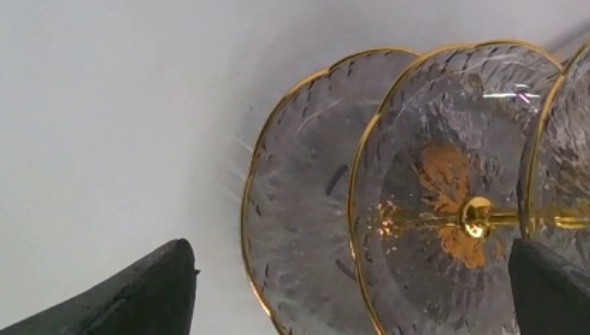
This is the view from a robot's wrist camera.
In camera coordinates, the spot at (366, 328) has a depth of 42.2 centimeters.
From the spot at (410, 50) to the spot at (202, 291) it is 23.9 centimeters.
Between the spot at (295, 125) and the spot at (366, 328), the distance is 15.0 centimeters.
